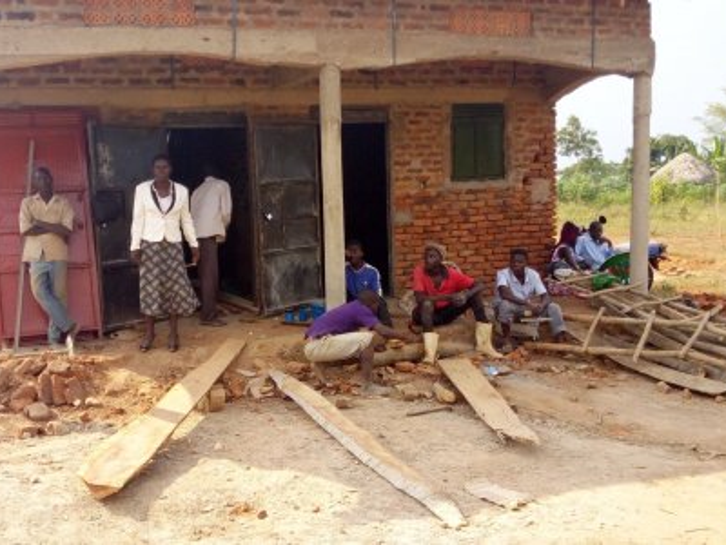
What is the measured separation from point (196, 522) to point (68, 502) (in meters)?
0.75

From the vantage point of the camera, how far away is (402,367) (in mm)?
6787

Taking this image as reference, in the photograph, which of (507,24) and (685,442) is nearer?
(685,442)

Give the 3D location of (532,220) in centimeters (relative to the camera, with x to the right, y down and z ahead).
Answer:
(194, -59, 967)

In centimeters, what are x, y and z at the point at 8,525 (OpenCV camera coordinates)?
(-182, 130, 414)

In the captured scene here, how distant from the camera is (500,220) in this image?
947 centimetres

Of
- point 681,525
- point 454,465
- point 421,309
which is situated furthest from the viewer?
point 421,309

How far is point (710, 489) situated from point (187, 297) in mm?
4076

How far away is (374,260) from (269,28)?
443 cm

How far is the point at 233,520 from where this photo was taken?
4292 mm

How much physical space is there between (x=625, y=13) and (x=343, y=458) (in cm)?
537

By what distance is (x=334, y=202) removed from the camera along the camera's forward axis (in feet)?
23.1

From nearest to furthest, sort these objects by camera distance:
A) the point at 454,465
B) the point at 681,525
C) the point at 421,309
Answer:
the point at 681,525 < the point at 454,465 < the point at 421,309

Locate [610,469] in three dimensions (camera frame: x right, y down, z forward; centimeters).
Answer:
(147, 117, 505)

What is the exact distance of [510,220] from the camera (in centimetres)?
954

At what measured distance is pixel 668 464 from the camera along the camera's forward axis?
5185mm

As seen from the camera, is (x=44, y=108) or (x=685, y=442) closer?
(x=685, y=442)

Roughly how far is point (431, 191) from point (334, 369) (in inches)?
120

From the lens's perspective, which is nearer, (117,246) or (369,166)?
(117,246)

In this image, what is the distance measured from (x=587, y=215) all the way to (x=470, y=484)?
19713 millimetres

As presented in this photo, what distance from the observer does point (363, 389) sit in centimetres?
638

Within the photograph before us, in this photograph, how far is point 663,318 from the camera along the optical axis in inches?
302

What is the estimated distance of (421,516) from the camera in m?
4.30
